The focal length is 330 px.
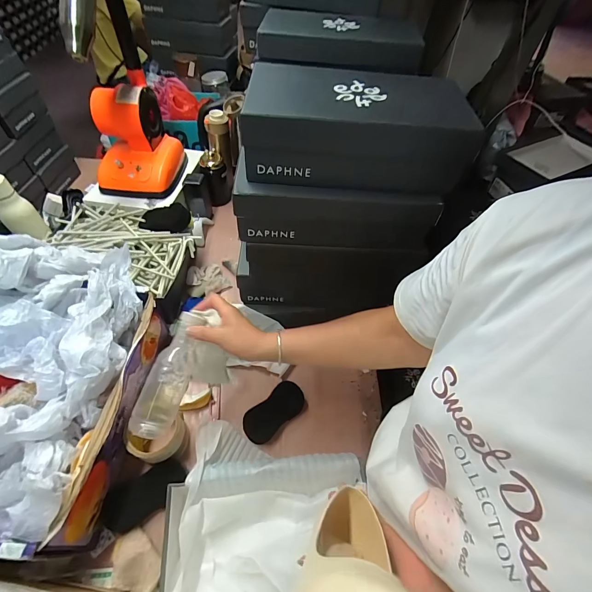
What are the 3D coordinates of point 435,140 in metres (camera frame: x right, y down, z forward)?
(0.171, -0.190, 0.398)

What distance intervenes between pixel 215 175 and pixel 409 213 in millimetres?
621

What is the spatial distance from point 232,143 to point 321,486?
94.6 cm

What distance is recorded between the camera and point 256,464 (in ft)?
1.69

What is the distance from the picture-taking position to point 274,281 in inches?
23.57

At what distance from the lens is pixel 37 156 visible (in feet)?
2.86

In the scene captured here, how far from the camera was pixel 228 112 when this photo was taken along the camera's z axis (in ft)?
2.89

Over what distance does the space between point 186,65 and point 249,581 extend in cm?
136.5

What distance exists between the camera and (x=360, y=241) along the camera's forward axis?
1.689 feet

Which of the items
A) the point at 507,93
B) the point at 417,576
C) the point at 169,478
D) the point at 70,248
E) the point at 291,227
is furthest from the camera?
the point at 507,93

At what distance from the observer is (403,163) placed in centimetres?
42.1

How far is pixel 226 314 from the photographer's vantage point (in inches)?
19.84

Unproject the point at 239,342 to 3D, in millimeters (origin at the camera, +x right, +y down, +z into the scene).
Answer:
(-84, 69, 483)

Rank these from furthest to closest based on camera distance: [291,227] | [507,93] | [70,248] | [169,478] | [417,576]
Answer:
[507,93]
[70,248]
[169,478]
[291,227]
[417,576]

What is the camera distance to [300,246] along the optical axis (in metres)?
0.52

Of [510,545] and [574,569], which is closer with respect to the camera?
[574,569]

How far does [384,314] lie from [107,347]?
417 mm

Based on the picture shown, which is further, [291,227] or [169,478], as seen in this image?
[169,478]

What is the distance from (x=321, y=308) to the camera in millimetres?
679

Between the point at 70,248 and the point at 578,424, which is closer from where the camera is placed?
the point at 578,424

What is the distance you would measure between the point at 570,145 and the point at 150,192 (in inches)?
45.69

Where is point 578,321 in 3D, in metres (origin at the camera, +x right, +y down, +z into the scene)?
(0.172, 0.016, 0.198)

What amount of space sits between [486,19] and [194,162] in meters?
0.85
